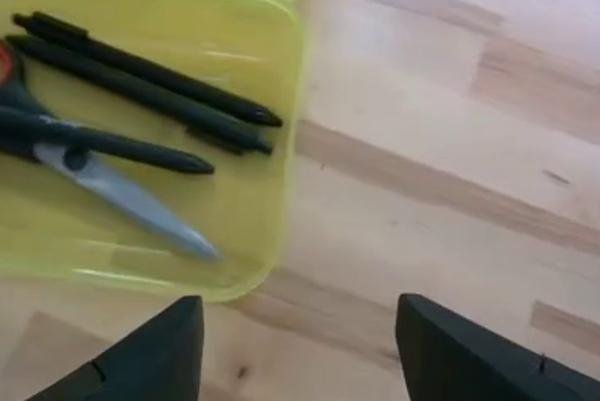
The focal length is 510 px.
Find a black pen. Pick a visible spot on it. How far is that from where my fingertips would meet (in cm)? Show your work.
Where the fingertips would meet: pixel (314, 325), depth ≈ 10.9 cm
Black pen: pixel (43, 25), depth ≈ 25.4 cm
Ahead = object depth - fingertip depth = 25.4 - 10.9 = 14.5 cm
Right of the fingertips ≈ -12.1 cm
Down from the fingertips ≈ -12.4 cm
Total distance = √(ahead² + right² + down²) = √(14.5² + (-12.1)² + (-12.4)²) = 22.6 cm
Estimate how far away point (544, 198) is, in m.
0.245
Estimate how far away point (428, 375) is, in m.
0.091
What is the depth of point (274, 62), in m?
0.260
